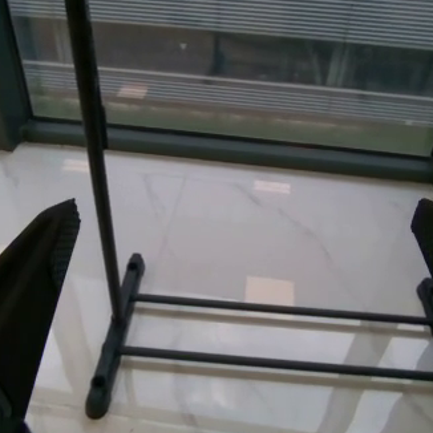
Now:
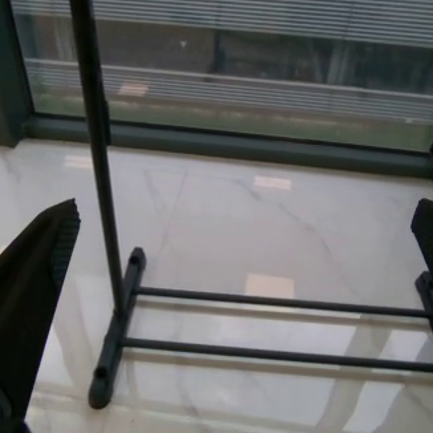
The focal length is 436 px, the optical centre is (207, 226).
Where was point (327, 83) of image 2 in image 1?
[326, 85]
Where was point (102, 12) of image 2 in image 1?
[100, 14]
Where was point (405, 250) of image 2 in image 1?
[406, 255]
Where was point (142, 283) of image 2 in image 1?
[140, 290]
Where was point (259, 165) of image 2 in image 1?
[259, 169]
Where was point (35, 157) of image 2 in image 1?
[33, 161]
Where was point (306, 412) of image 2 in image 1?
[306, 422]
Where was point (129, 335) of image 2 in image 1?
[127, 343]
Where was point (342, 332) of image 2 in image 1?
[340, 340]
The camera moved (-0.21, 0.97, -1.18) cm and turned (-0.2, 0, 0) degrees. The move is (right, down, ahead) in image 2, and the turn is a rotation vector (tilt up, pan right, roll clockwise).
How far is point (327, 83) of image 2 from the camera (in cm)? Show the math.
Same point in image 1: (326, 85)
Lens distortion: small
Without the rotation = (326, 85) rotated by (0.2, 0, 0) degrees = (326, 83)
Parallax in x = 326 - 327 = -1 px, too small to triangulate
Depth by eye: about 135.0 cm
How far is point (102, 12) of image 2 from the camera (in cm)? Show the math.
Same point in image 1: (100, 14)
Lens distortion: small
Without the rotation = (100, 14) rotated by (0.2, 0, 0) degrees = (100, 12)
Parallax in x = 100 - 102 = -2 px, too small to triangulate
Depth by eye: about 128.9 cm
